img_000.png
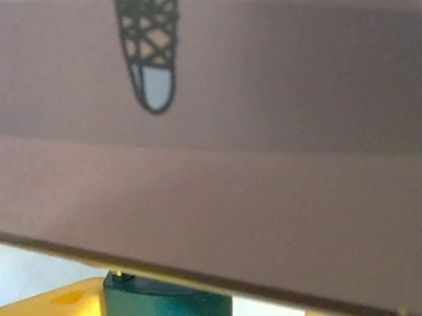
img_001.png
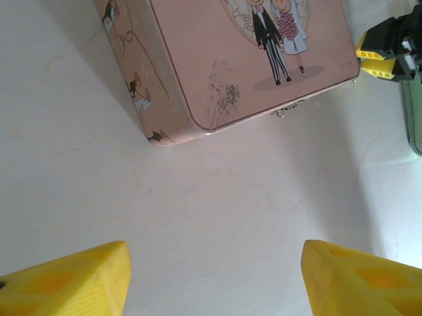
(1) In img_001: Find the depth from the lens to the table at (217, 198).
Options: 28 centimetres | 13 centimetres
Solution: 28 centimetres
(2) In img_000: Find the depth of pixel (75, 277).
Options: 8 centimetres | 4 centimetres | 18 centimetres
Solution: 18 centimetres
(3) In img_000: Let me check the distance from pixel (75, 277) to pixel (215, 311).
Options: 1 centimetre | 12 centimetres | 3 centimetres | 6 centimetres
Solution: 12 centimetres
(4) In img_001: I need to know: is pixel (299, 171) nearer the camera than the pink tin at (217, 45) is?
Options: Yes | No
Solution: No
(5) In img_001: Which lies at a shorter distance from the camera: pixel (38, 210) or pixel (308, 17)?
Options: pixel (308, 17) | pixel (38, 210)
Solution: pixel (38, 210)
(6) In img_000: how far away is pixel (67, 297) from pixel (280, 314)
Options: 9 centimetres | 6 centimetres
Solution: 9 centimetres
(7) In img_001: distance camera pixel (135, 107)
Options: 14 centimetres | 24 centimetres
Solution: 24 centimetres
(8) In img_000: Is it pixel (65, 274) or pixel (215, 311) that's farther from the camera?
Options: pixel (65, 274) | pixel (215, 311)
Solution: pixel (65, 274)
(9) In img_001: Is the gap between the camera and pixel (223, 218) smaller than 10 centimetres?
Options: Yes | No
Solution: No
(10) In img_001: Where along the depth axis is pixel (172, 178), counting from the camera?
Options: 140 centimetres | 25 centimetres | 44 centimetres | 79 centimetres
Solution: 25 centimetres
